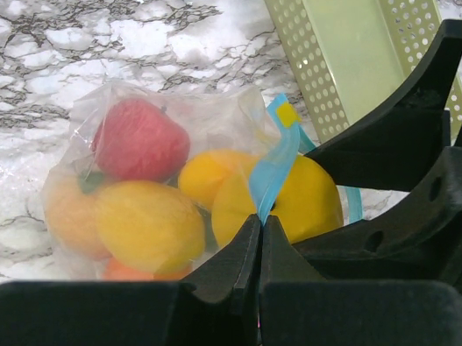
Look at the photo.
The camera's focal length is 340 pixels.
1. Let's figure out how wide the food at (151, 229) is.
76 mm
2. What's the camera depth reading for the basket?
499 mm
